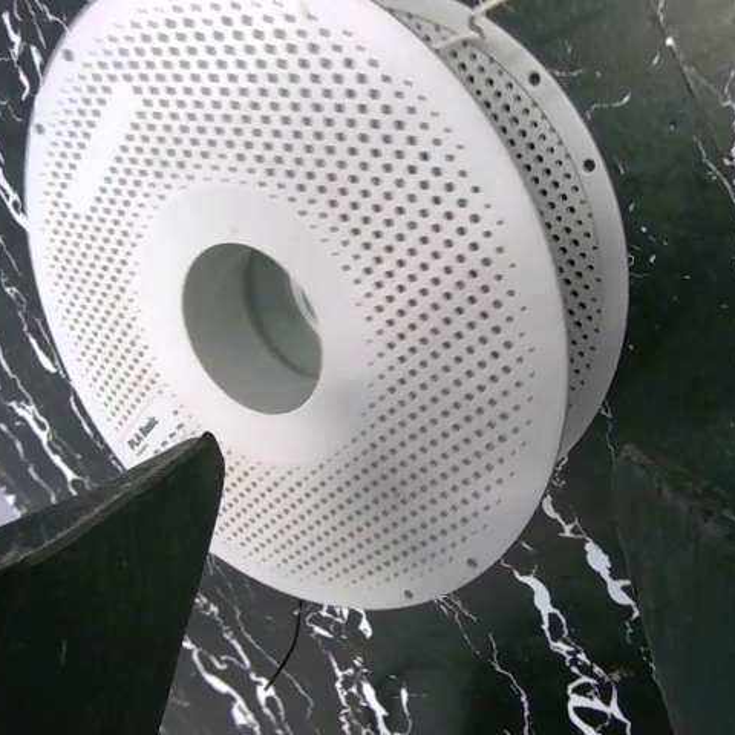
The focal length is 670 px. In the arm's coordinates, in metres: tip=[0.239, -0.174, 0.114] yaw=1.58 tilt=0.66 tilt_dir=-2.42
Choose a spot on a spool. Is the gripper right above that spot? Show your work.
Spool: at (398, 383)
Where the gripper would land: (460, 407)
Offset right in the picture: about -0.019 m
Offset up in the picture: about 0.003 m
Picture right, in the arm's axes = (cos(yaw), sin(yaw)) = (cos(1.58), sin(1.58)) = (-0.009, 1.000)
Picture up, in the arm's axes = (-sin(yaw), cos(yaw)) = (-1.000, -0.009)
Move = offset right * picture right + offset up * picture up = -0.019 * (-0.009, 1.000) + 0.003 * (-1.000, -0.009) = (-0.003, -0.019) m
New position = tip + move = (0.239, -0.174) + (-0.003, -0.019) = (0.236, -0.193) m
Distance to move = sqrt((-0.003)^2 + (-0.019)^2) = 0.019 m
Lined up (within 0.02 m)? 0.019 < 0.02, so yes
